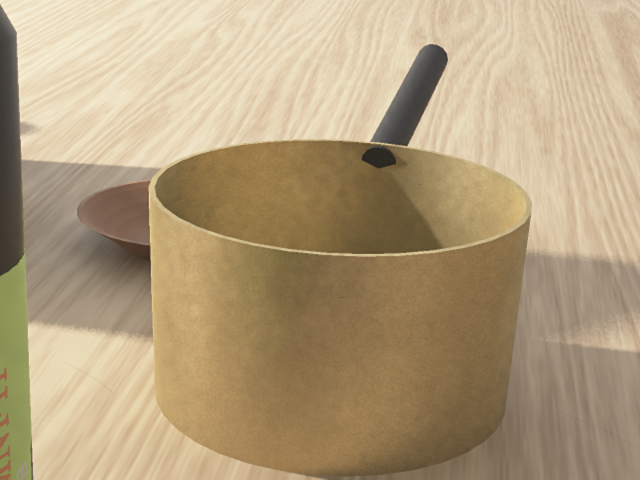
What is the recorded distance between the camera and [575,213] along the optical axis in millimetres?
1024

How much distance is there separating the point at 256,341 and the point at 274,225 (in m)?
0.179

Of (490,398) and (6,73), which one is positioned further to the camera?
(490,398)

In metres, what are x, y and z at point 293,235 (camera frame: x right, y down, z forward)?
(-0.016, -0.003, 0.779)

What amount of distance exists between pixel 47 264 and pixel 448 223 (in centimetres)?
28.7

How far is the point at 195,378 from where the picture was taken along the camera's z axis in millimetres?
632

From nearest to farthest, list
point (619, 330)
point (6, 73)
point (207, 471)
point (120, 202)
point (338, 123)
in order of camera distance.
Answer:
point (6, 73) → point (207, 471) → point (619, 330) → point (120, 202) → point (338, 123)

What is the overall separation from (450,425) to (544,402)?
9.4 centimetres

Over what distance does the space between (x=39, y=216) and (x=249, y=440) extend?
0.398 meters

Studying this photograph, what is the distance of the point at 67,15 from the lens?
1.753 m

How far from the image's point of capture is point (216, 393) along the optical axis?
62.5 cm

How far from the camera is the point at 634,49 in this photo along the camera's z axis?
1.700 meters

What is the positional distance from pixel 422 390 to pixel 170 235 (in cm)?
14.3

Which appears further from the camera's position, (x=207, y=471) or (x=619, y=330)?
(x=619, y=330)

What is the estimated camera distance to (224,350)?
0.613 meters

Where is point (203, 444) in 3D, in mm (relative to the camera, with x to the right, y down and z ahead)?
(-58, 103, 642)

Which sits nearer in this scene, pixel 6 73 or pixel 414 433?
pixel 6 73

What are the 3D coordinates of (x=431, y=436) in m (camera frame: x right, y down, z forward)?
(0.055, 0.096, 0.626)

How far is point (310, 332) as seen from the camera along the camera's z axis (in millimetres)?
593

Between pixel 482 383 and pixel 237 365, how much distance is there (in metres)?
0.124

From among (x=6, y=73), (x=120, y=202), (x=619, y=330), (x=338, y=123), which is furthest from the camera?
(x=338, y=123)

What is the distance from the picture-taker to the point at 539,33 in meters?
1.781

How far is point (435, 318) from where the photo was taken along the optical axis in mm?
601
